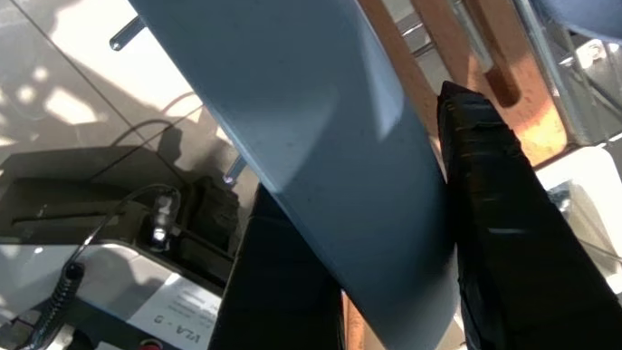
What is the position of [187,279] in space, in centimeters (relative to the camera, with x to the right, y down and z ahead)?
(-13.8, 11.6, 67.9)

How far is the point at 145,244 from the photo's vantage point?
665mm

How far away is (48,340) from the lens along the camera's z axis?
73.9 centimetres

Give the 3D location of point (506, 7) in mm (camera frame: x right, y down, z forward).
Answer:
(57, -49, 167)

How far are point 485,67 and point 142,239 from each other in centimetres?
55.3

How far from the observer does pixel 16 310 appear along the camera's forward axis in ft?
2.27

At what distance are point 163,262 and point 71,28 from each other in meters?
0.34

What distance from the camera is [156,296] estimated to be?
0.69 meters

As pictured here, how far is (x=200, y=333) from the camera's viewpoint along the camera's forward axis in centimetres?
72.3

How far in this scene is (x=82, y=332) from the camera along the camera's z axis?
0.73m

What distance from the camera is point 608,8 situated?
152 mm

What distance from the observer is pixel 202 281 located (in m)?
0.69

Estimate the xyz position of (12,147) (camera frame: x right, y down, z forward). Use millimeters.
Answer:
(-429, -41, 865)

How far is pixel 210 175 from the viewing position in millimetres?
860

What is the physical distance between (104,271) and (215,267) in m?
0.12

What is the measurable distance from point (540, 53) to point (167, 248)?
56.9 centimetres
